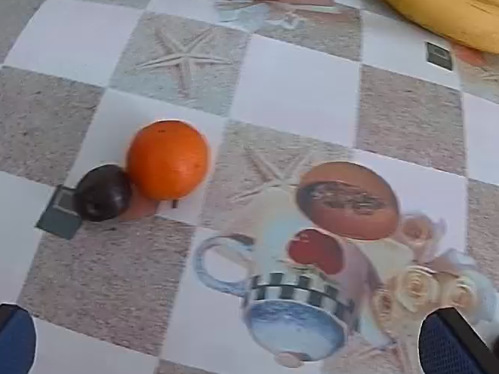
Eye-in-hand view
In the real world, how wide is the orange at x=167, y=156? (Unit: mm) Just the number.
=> 36
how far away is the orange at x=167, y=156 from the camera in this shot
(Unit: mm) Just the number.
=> 192
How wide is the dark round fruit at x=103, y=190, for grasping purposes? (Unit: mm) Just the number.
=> 26
